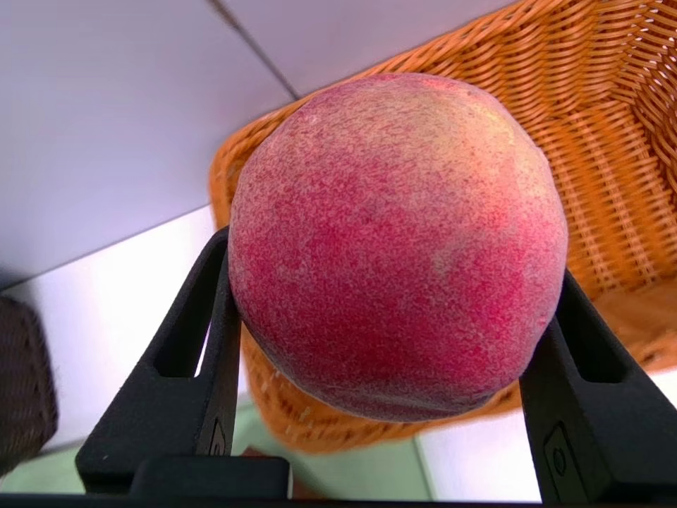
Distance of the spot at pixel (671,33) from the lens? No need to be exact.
24cm
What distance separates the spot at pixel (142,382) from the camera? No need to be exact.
8cm
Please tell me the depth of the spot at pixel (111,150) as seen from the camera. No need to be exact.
29cm
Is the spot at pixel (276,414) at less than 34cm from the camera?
Yes
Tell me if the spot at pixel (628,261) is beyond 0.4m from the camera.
No
